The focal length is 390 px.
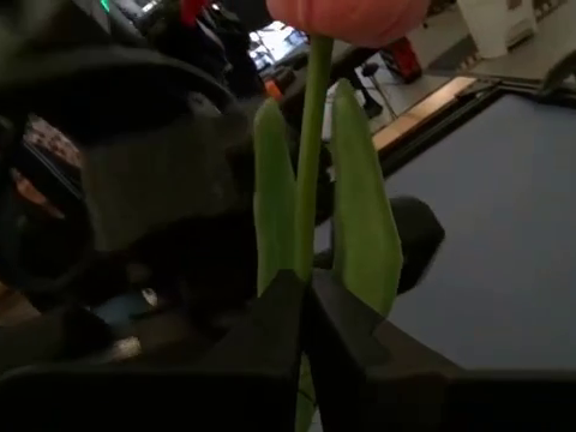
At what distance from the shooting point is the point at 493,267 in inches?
18.31

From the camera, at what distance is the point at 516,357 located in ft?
1.236

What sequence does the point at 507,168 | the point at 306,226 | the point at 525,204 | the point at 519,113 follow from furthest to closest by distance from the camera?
the point at 519,113
the point at 507,168
the point at 525,204
the point at 306,226

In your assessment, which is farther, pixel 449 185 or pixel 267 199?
pixel 449 185

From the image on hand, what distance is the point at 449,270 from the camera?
49.8 centimetres

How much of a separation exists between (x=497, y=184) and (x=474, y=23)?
8.865ft

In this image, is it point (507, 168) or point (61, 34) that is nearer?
point (61, 34)

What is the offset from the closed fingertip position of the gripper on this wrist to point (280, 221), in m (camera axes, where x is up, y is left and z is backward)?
(0.018, 0.007, -0.001)

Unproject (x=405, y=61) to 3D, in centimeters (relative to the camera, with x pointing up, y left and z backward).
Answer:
(127.0, -95.8, -327.3)

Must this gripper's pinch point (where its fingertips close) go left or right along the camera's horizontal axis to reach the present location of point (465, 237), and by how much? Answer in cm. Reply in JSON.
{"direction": "right", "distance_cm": 22.7}

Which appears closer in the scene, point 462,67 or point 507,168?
point 507,168

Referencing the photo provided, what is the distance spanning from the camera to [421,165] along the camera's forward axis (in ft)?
2.323

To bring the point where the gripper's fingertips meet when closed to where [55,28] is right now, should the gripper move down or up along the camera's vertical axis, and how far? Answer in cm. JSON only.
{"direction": "up", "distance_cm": 8.6}

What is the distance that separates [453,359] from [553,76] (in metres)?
0.492

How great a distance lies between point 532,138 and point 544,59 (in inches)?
92.11

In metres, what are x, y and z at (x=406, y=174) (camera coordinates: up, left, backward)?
(0.074, -0.210, -0.711)

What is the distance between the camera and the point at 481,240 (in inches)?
19.85

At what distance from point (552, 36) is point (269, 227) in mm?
3203

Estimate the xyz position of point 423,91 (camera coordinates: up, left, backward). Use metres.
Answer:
(0.941, -1.017, -3.019)

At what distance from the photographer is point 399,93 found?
325.0 centimetres

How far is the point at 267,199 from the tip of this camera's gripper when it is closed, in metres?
0.026

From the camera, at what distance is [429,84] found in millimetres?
3055

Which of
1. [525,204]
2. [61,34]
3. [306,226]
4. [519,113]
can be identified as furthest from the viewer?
[519,113]

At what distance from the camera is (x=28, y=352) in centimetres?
13.9

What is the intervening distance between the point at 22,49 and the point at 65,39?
0.049ft

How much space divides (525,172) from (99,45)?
570mm

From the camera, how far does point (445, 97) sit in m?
0.824
